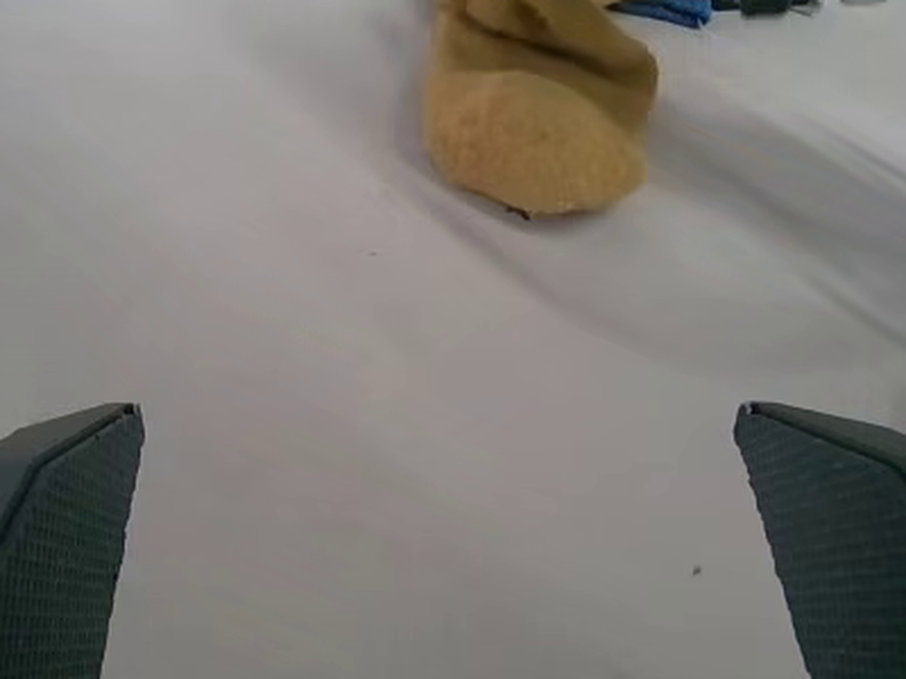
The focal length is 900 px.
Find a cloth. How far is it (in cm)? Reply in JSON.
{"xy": [542, 91], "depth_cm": 24.8}
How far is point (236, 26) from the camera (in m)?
0.29
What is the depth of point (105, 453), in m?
0.09
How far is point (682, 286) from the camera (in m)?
0.24
